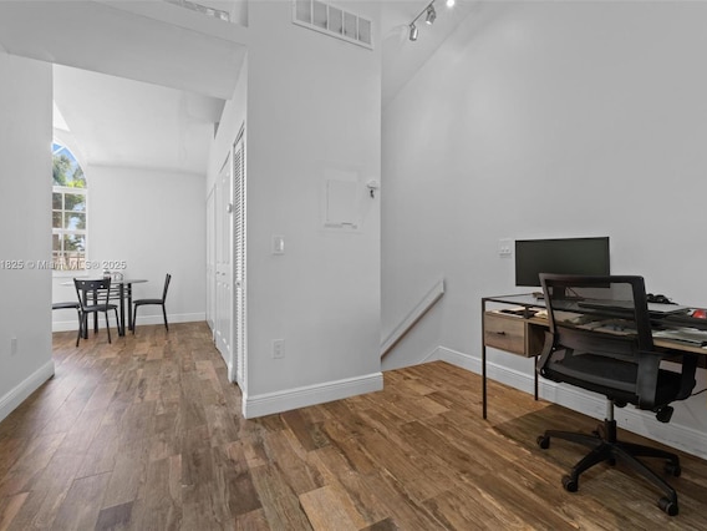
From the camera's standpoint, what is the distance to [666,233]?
1.92 metres

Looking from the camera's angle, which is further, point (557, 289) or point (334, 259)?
point (334, 259)

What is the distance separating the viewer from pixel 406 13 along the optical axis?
3155 millimetres

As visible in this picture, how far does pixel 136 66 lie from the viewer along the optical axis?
8.44ft

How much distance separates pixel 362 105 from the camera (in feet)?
9.04

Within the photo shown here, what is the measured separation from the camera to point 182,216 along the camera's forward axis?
644 cm

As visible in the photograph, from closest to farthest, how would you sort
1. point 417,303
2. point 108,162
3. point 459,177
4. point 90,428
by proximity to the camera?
point 90,428 < point 459,177 < point 417,303 < point 108,162

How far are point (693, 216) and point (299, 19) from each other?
9.23 ft

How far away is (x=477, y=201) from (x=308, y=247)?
168 cm

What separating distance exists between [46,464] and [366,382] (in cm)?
195

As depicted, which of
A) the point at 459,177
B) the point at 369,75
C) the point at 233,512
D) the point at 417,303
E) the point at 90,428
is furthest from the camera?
the point at 417,303

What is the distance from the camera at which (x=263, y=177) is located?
94.9 inches

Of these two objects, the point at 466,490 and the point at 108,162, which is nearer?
the point at 466,490

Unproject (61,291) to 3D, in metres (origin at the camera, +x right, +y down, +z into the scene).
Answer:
(-4.70, 0.41, 5.66)

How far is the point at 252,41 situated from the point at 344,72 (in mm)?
701

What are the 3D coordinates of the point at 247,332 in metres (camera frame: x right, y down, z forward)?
(-0.73, 0.46, 2.39)

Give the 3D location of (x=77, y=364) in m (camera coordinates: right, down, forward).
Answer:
(-2.88, 1.04, 3.66)

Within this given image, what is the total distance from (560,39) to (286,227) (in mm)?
2437

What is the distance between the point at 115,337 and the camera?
16.7ft

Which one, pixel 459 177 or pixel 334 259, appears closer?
pixel 334 259

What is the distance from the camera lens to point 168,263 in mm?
6341

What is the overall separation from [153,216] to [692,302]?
711cm

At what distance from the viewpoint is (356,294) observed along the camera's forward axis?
9.03 feet
